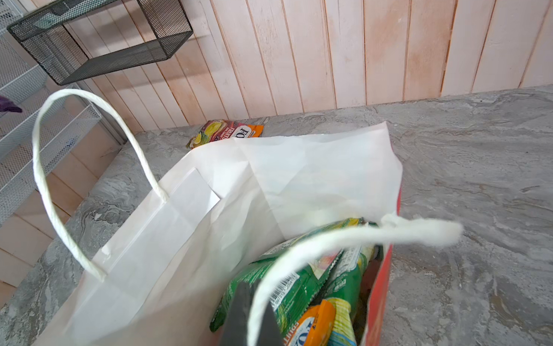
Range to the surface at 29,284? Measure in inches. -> 20.1
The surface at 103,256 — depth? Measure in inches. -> 6.9
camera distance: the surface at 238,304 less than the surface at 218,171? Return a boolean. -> true
